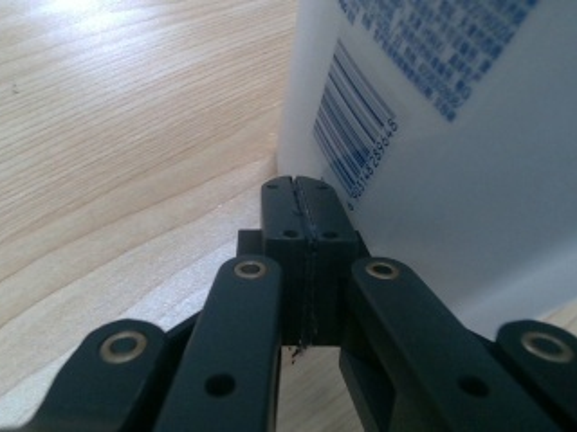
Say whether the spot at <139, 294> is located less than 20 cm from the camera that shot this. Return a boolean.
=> True
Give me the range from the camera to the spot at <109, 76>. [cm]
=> It's 16.7 cm away.
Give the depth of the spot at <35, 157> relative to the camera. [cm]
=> Estimated at 14.5 cm.
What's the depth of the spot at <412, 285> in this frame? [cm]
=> Maybe 7.3 cm.
